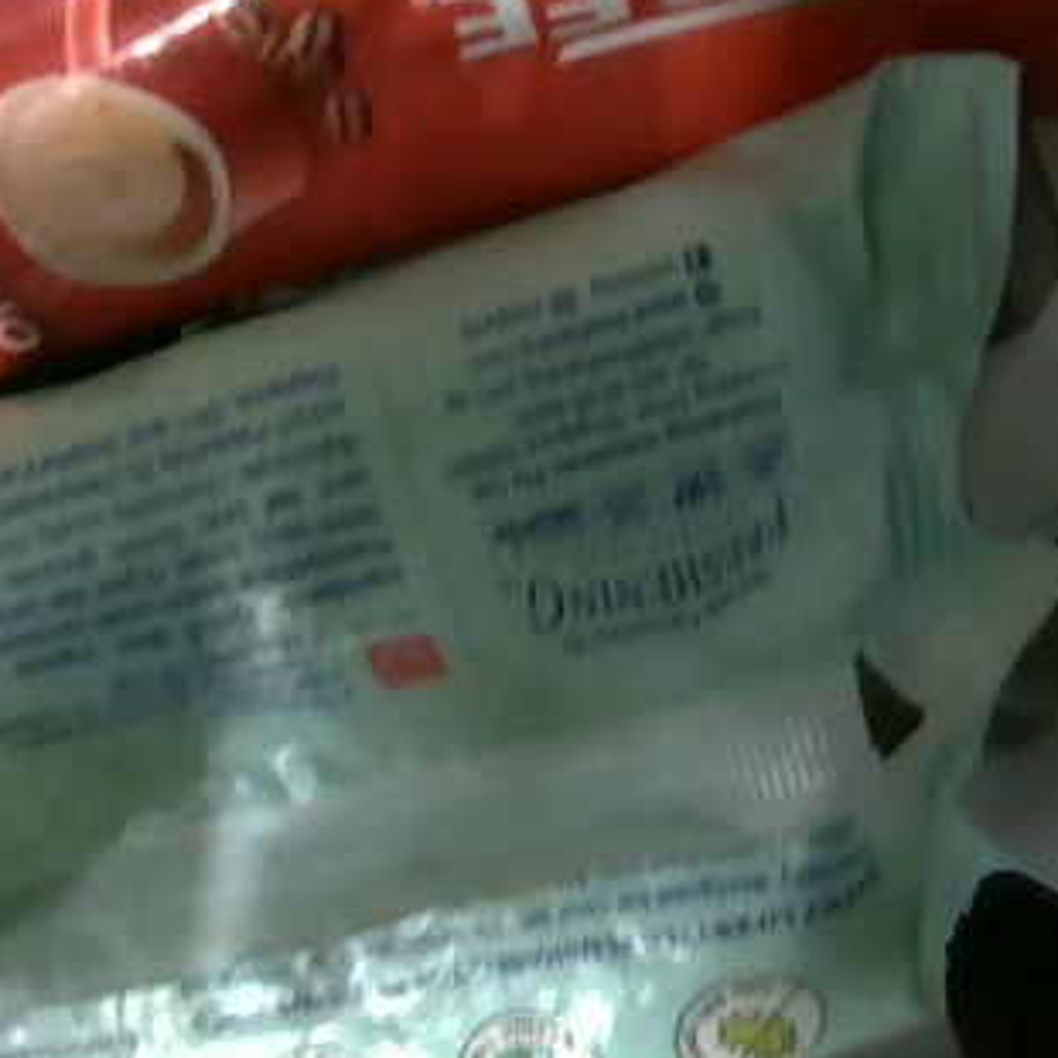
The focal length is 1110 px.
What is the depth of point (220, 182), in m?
0.077
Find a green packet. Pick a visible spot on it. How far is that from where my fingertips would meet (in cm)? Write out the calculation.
Where the fingertips would meet: at (422, 933), depth ≈ 9.5 cm
Green packet: at (308, 629), depth ≈ 8.3 cm
Ahead = object depth − fingertip depth = 8.3 − 9.5 = -1.2 cm
Right of the fingertips ≈ -0.8 cm
Down from the fingertips ≈ -2.7 cm
Total distance = √(ahead² + right² + down²) = √((-1.2)² + (-0.8)² + (-2.7)²) = 3.1 cm
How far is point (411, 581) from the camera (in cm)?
8.2
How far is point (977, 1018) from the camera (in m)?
0.091
